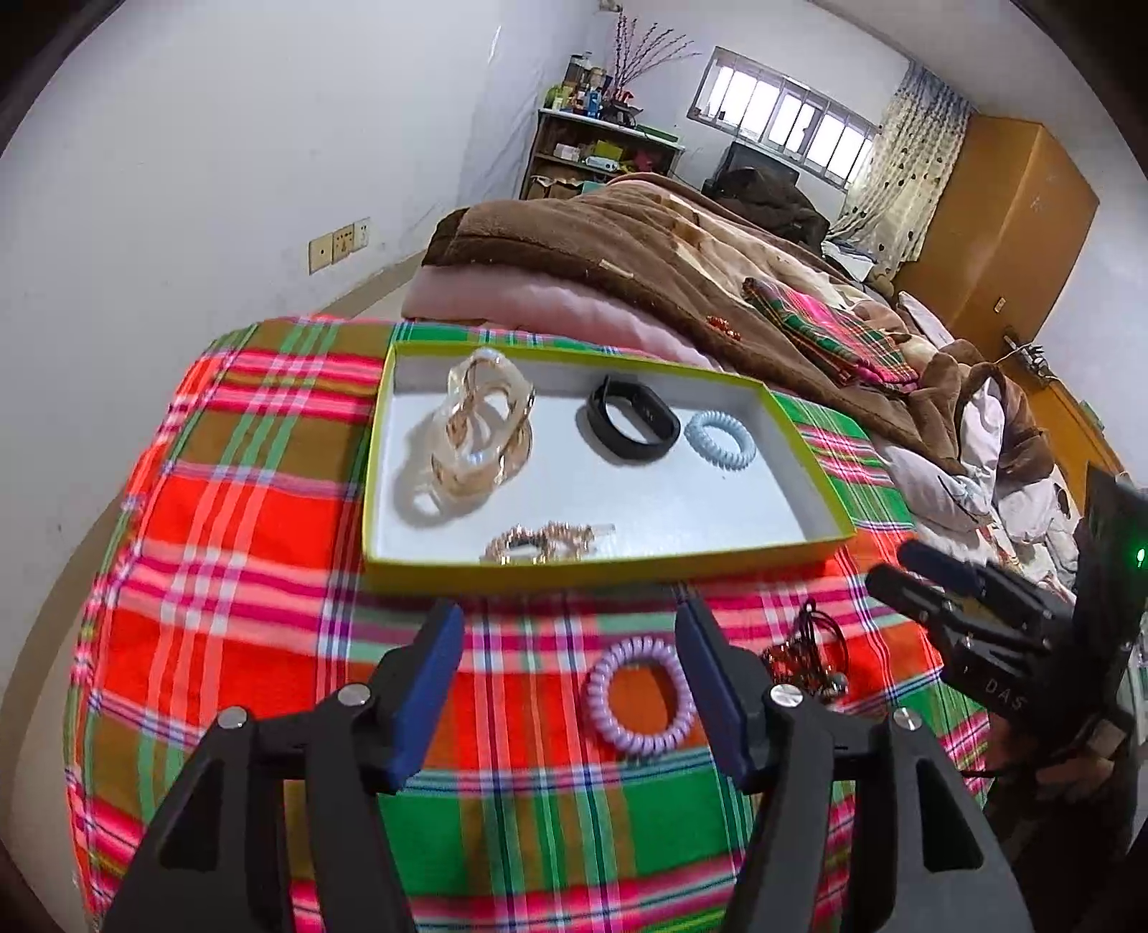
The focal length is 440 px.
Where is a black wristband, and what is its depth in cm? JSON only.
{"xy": [647, 406], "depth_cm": 29.1}
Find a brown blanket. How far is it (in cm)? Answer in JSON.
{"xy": [664, 218], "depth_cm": 70.6}
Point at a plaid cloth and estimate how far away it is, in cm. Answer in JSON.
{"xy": [839, 341], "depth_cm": 61.4}
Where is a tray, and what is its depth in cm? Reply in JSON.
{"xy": [687, 519], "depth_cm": 25.1}
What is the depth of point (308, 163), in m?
0.659
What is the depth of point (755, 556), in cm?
21.5
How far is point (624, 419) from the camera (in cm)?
29.6
